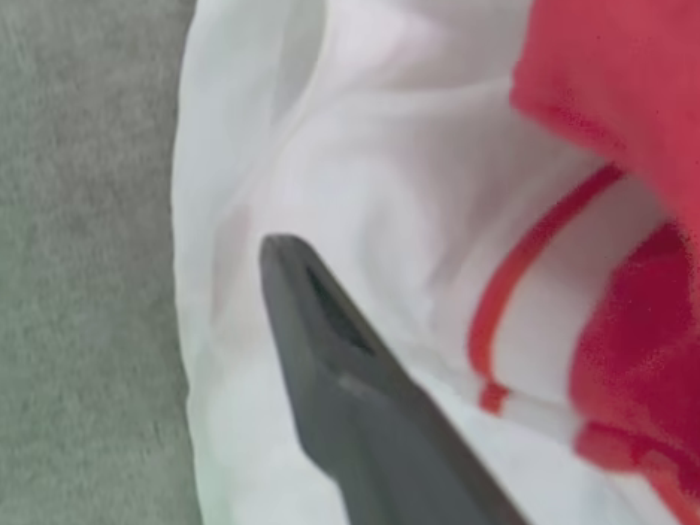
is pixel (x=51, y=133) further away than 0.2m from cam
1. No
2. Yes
1. No
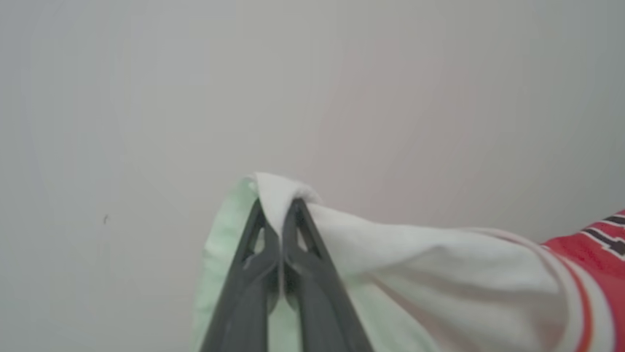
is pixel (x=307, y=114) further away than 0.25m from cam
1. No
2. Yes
2. Yes
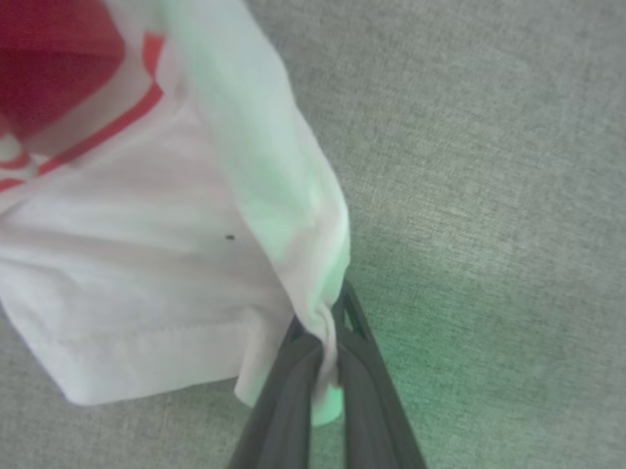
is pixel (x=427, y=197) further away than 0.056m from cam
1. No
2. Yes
2. Yes
